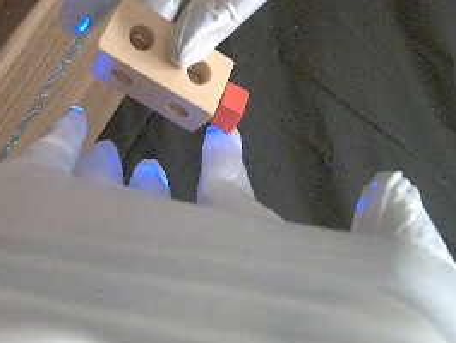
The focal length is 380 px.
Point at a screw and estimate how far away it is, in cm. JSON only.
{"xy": [227, 110], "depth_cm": 17.7}
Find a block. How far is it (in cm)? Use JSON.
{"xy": [168, 67], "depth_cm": 17.8}
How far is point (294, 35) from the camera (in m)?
0.663
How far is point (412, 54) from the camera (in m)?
0.673
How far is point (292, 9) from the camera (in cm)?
66.9
